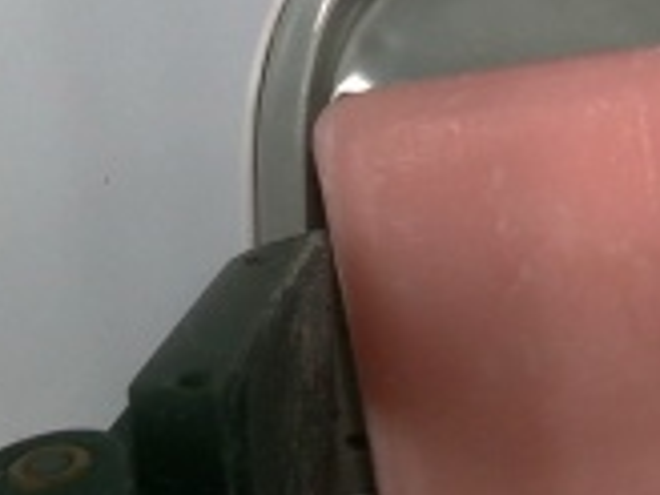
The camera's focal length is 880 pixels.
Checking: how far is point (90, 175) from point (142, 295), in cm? My estimate is 2.5 centimeters.
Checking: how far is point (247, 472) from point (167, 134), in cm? My estimate is 11.2 centimeters.
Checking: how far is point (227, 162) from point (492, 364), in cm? My estimate is 8.9 centimeters.
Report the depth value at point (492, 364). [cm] I'd estimate 9.5 centimeters.
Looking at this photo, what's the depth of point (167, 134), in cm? Somewhere near 17.3 centimeters.
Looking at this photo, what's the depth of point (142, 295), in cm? Roughly 17.4 centimeters from the viewpoint.
